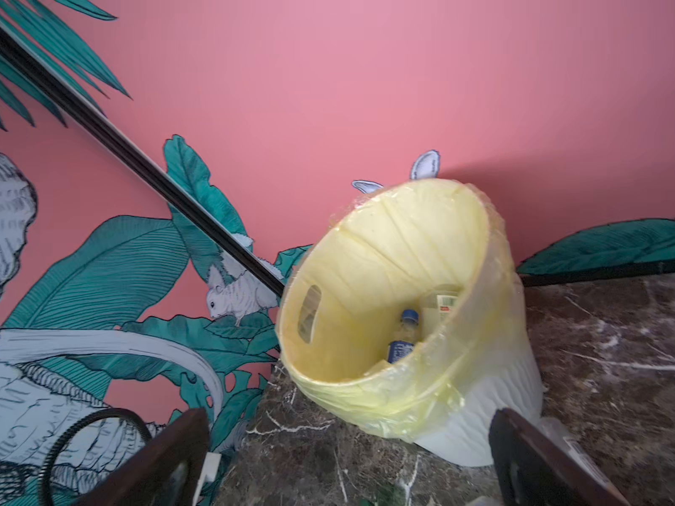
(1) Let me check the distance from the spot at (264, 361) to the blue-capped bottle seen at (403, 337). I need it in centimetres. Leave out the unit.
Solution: 54.6
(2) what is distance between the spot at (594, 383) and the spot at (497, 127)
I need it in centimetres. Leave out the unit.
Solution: 34.3
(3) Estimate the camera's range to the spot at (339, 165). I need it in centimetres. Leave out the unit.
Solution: 53.0
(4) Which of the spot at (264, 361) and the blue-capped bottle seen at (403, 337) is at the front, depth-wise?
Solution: blue-capped bottle seen at (403, 337)
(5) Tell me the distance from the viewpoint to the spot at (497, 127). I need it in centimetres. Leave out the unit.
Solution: 38.6
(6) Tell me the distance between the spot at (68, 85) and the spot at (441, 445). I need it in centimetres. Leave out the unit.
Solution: 94.1
